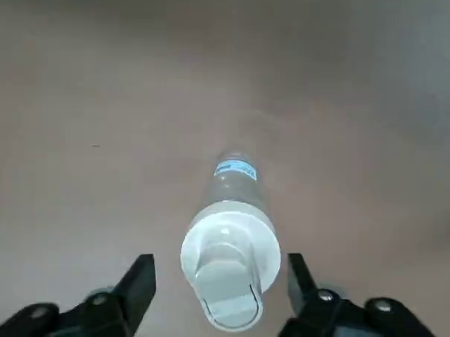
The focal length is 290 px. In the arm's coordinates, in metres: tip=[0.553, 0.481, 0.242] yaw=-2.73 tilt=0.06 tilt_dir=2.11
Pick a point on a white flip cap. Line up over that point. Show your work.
White flip cap: at (230, 267)
Where the gripper would land: (223, 260)
Gap right in the picture ~ 0.005 m
Gap up in the picture ~ 0.008 m (measured parallel to the ground, though from here the point appears below the landing spot)
Picture right, in the arm's axes = (cos(yaw), sin(yaw)) = (cos(-2.73), sin(-2.73)) = (-0.916, -0.400)
Picture up, in the arm's axes = (-sin(yaw), cos(yaw)) = (0.400, -0.916)
Move = gap right * picture right + gap up * picture up = 0.005 * (-0.916, -0.400) + 0.008 * (0.400, -0.916) = (-0.001, -0.009) m
New position = tip + move = (0.553, 0.481) + (-0.001, -0.009) = (0.552, 0.472) m
Length of the move = sqrt((-0.001)**2 + (-0.009)**2) = 0.009 m
Lined up before moving (within 0.02 m)? 0.009 < 0.02, so yes
